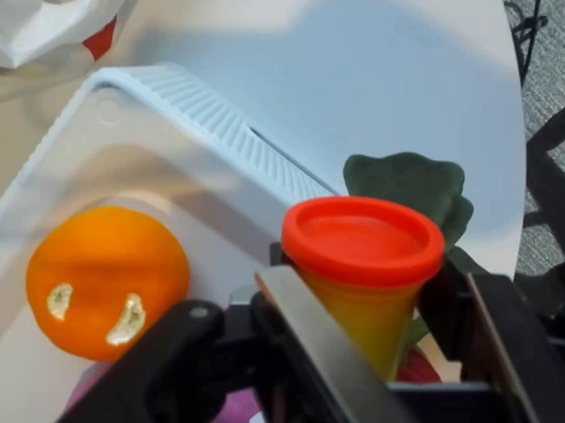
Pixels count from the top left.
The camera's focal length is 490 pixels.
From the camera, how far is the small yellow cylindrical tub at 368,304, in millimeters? roughly 136 millimeters
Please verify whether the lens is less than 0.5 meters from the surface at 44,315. yes
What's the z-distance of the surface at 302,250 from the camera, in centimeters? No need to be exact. roughly 14 centimeters
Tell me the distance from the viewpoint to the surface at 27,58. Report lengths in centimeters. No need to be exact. roughly 29 centimeters
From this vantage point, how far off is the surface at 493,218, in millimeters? roughly 431 millimeters
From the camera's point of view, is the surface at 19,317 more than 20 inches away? no
